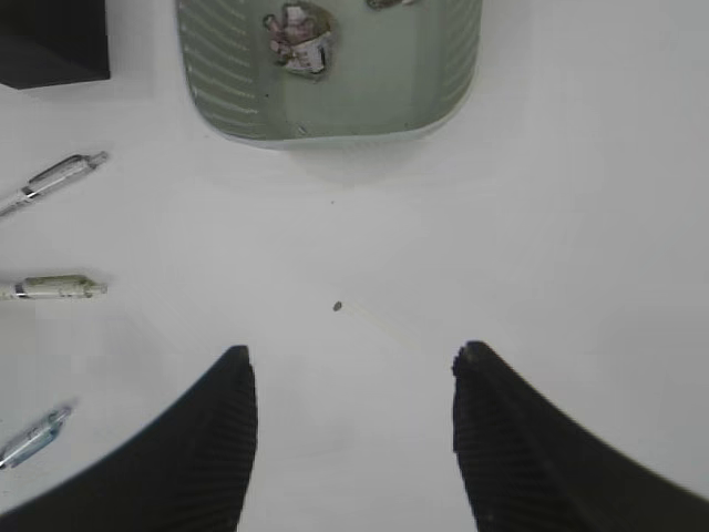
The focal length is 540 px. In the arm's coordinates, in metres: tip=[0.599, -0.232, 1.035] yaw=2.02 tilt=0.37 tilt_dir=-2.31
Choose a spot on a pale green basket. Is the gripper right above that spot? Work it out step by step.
Pale green basket: pixel (334, 90)
Spot straight below the gripper: (395, 253)
Error right in the image ≈ -0.042 m
Error up in the image ≈ 0.108 m
Image right, in the arm's axes = (cos(yaw), sin(yaw)) = (cos(2.02), sin(2.02)) = (-0.434, 0.901)
Image up, in the arm's axes = (-sin(yaw), cos(yaw)) = (-0.901, -0.434)
Move = error right × image right + error up × image up = -0.042 × (-0.434, 0.901) + 0.108 × (-0.901, -0.434) = (-0.079, -0.085) m
Goal = tip + move = (0.599, -0.232) + (-0.079, -0.085) = (0.520, -0.317) m
Length of the move = √((-0.079)² + (-0.085)²) = 0.116 m
Lined up (within 0.02 m)? 0.116 ≥ 0.02, so no
